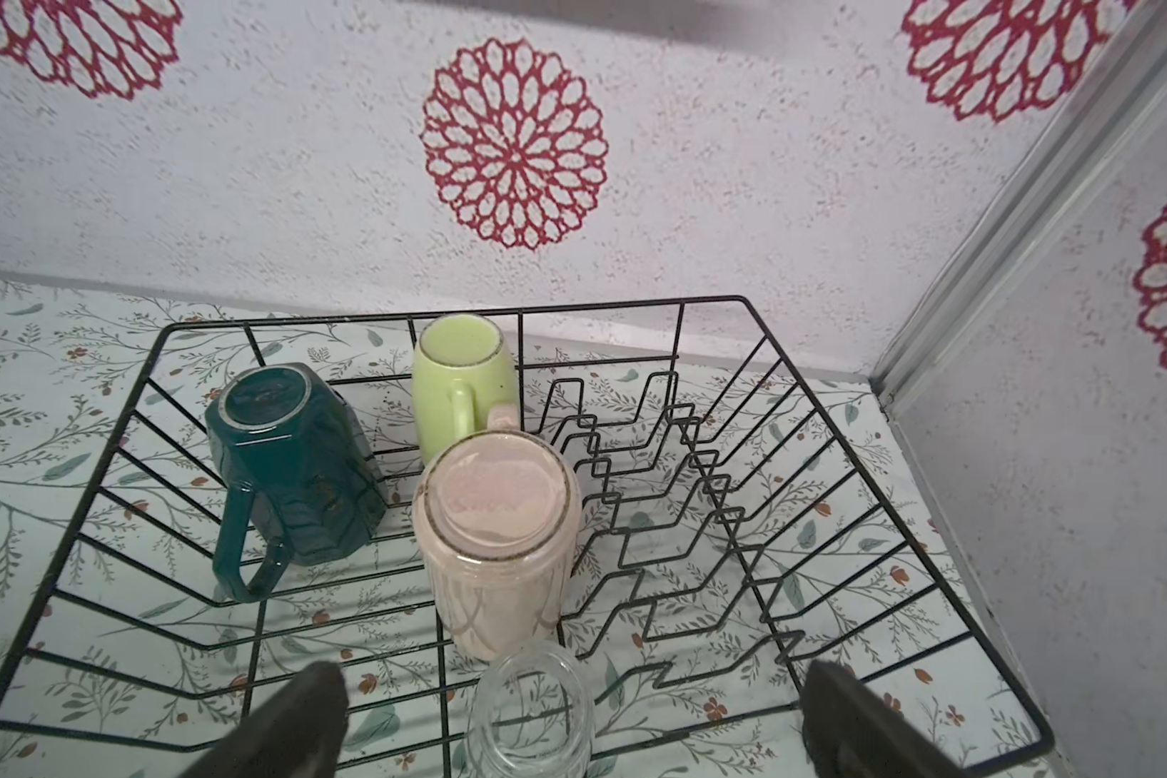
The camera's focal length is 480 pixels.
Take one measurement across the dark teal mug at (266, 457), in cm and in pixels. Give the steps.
True size ≈ 12.1 cm
Opposite edges: (229, 383), (318, 561)
Apparent size = √((318 - 229)² + (561 - 383)²) = 199 px
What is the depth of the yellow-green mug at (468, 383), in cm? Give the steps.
True size ≈ 7.3 cm
Opposite edges: (412, 393), (517, 376)
Apparent size = √((517 - 412)² + (393 - 376)²) = 106 px
Depth = focal length × true size / apparent size = 480 × 7.3 / 106 = 33.1 cm
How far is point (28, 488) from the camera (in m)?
0.364
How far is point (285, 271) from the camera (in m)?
0.532
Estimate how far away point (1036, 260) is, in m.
0.434
